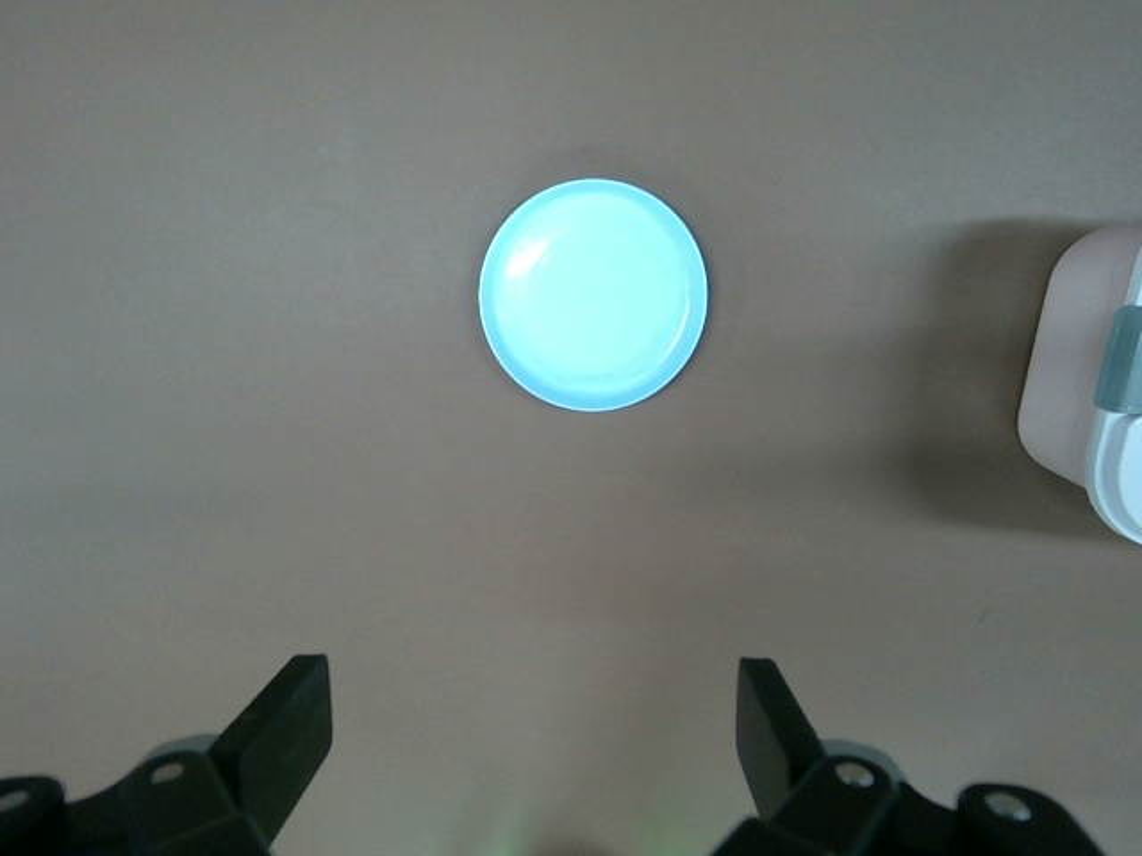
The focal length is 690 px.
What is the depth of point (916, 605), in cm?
61.9
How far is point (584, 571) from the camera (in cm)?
63.0
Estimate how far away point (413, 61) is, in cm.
54.8
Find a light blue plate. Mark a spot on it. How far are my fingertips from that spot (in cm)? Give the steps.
Where the fingertips would meet: pixel (533, 697), depth ~ 16.4 cm
Light blue plate: pixel (593, 277), depth ~ 57.0 cm
Forward = object depth - fingertip depth = 57.0 - 16.4 = 40.6 cm
Right of the fingertips ~ 2.4 cm
Down from the fingertips ~ -19.3 cm
Total distance = sqrt(forward**2 + right**2 + down**2) = sqrt(40.6**2 + 2.4**2 + (-19.3)**2) = 45.0 cm
